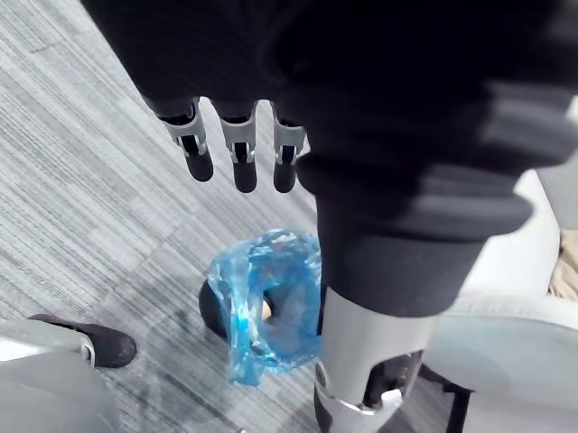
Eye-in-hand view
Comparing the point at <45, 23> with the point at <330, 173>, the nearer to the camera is the point at <330, 173>.
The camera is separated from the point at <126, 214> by 52.7 centimetres.
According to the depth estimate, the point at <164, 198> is 56.5 centimetres from the camera.
